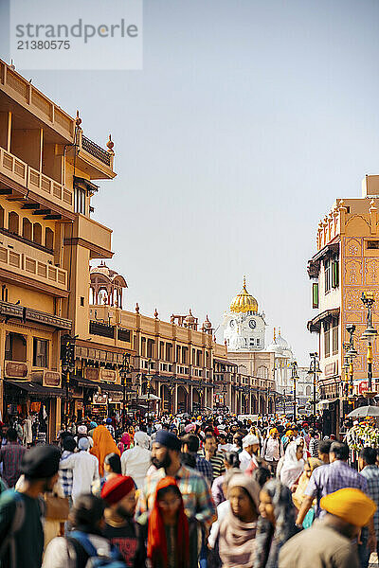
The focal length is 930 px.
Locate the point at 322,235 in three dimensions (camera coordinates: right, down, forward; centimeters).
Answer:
(795, -291, 5528)

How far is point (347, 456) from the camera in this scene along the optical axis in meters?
10.2

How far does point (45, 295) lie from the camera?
1417 inches

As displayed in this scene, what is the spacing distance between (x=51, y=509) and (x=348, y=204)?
46.2m

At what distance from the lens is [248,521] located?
7258mm

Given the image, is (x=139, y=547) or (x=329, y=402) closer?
(x=139, y=547)

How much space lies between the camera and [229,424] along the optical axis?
3491cm

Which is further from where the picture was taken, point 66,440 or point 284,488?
point 66,440

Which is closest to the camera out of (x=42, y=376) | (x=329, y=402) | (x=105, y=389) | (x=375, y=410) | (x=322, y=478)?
(x=322, y=478)

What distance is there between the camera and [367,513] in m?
5.72

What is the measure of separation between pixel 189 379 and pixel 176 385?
2310 mm

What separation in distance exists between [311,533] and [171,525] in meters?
1.82

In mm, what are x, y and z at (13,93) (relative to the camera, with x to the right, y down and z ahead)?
(-5874, -6381, 30953)

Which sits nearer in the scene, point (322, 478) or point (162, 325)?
point (322, 478)

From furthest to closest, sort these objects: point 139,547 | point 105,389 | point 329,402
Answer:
point 329,402 → point 105,389 → point 139,547

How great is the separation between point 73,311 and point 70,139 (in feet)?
22.8

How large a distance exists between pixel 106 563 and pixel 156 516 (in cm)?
152

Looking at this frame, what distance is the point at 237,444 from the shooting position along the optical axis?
1652 centimetres

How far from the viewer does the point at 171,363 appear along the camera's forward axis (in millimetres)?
75438

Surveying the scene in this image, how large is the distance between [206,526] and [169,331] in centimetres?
6729

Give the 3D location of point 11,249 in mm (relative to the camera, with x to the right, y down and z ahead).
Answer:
(-5908, -1150, 30797)

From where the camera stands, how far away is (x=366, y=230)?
48.5 m

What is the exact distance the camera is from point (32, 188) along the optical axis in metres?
32.4
